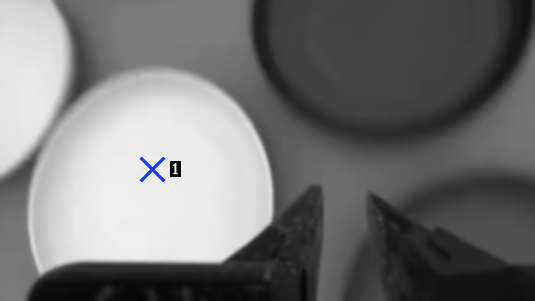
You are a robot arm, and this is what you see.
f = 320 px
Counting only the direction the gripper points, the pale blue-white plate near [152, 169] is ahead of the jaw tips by 141 mm.
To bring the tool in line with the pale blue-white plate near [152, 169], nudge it left.
